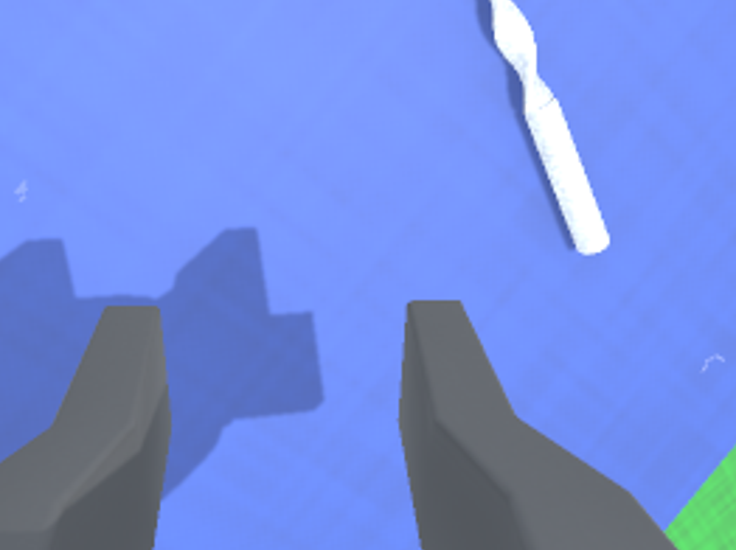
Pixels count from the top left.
From the lens, the spot at x=613, y=147 is about 19 cm away.
The camera is separated from the spot at x=481, y=304 by 19 cm.
Between the spot at x=658, y=267 and the spot at x=102, y=217, the distance is 13 cm.
As far as I can tell, the spot at x=532, y=183 is 18 cm from the camera.
The spot at x=613, y=147 and the spot at x=321, y=366 sit about 8 cm from each other.
From where the picture was taken, the spot at x=102, y=217 is about 15 cm away.
